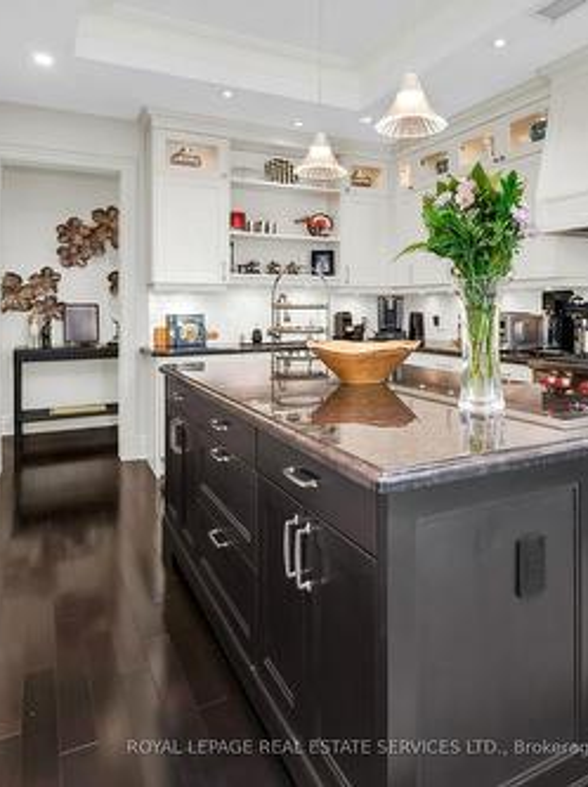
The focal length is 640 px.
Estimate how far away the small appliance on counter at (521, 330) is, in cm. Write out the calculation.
Edge pixels: (499, 330), (543, 330)
Actual span ~ 33.7 cm
Span in the image = 543 - 499 = 44 px
Distance = focal length * actual span / span in the image = 640 * 33.7 / 44 = 490.2 cm
